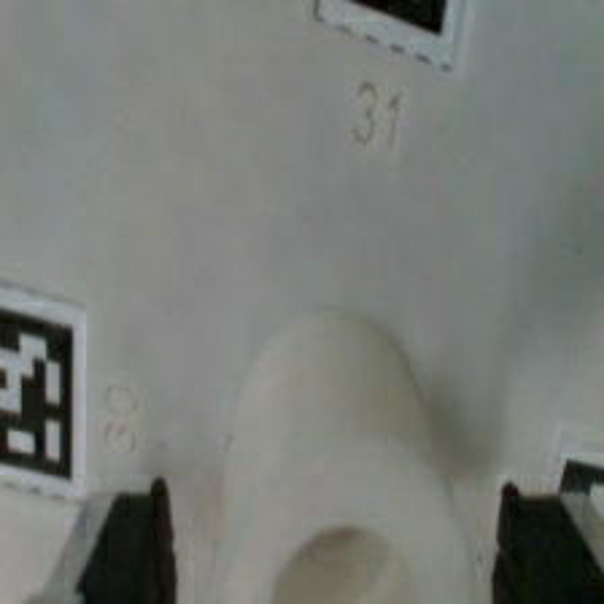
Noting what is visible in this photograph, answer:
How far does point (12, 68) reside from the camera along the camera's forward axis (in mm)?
75

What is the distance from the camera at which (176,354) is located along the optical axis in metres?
0.089

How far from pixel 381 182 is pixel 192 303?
4.0cm

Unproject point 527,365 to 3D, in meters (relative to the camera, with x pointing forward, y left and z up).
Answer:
(0.093, -0.048, -0.008)

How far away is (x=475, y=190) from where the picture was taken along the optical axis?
3.33 inches

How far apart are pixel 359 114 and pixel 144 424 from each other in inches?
2.28

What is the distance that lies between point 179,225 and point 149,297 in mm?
11

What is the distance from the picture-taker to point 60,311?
3.38 inches

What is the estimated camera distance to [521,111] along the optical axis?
3.22 inches

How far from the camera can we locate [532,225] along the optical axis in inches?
3.41

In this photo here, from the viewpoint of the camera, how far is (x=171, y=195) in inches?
3.20

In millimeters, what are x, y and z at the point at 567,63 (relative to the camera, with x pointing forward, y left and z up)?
(80, -49, 25)

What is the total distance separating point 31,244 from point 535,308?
0.336 ft

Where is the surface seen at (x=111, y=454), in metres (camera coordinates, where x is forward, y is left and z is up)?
(0.093, 0.042, -0.019)

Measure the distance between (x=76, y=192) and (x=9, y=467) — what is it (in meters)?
0.040

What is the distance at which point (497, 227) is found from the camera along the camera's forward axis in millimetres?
86

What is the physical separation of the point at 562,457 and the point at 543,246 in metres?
0.030

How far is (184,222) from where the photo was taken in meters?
0.083
